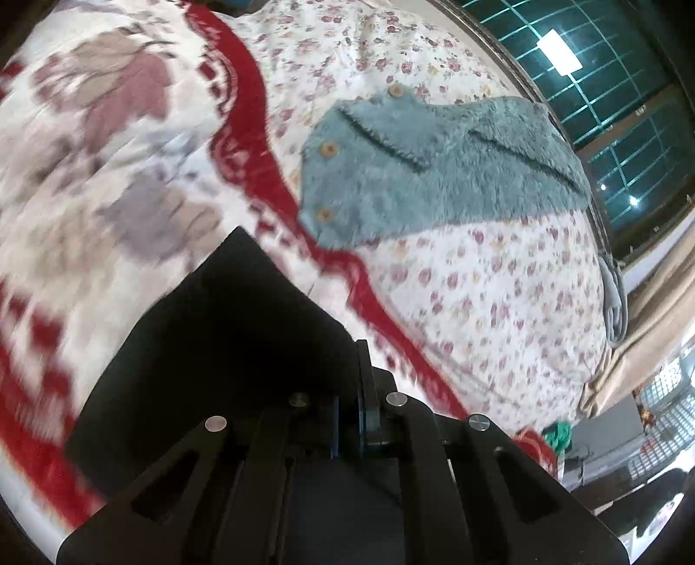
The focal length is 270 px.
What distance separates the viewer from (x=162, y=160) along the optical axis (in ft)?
0.760

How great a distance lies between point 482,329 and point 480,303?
6.0cm

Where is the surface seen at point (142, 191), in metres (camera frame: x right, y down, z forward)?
(-0.195, -0.090, 0.192)

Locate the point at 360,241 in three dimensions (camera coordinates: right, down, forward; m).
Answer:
(0.027, -0.071, 0.439)

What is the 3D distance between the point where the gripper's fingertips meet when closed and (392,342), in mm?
296

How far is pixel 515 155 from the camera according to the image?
41.6 centimetres

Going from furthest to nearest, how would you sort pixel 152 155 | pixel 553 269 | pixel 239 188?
pixel 553 269 > pixel 239 188 > pixel 152 155

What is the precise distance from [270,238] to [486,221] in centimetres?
41.8

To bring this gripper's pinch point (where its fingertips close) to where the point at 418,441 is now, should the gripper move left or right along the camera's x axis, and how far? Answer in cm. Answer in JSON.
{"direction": "right", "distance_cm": 1.9}

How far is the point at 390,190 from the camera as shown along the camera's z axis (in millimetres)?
419

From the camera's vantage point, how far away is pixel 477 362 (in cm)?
52.0

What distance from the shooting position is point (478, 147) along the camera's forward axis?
0.425 meters

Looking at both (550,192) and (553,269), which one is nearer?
(550,192)

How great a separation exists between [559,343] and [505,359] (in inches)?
8.56

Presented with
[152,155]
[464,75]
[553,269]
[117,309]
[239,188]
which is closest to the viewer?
[117,309]

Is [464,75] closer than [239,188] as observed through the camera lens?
No

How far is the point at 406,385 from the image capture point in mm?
356

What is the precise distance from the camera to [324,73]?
396 millimetres

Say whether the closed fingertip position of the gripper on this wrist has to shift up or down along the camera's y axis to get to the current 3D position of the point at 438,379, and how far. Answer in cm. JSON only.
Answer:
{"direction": "down", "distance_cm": 15.5}

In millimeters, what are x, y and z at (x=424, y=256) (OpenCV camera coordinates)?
(146, -50, 470)

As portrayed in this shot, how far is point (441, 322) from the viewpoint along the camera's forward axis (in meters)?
0.495

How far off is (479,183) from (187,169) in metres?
0.491

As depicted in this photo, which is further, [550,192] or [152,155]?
[550,192]

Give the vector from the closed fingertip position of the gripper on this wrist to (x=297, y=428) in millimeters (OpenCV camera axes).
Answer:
(-13, 6, -63)

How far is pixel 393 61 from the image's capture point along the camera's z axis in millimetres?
396

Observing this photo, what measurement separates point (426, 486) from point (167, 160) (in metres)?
0.352

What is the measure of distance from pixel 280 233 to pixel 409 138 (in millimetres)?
279
